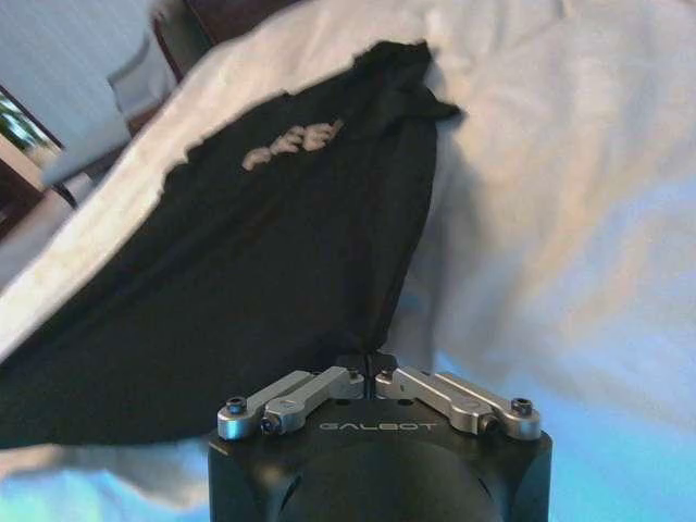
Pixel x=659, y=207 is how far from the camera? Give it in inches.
Approx. 10.5 in.
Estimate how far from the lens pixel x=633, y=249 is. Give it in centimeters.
Approx. 25.6 cm.
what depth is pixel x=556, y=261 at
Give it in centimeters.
Approx. 28.0 cm.
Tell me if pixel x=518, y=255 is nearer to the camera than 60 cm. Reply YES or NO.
YES.
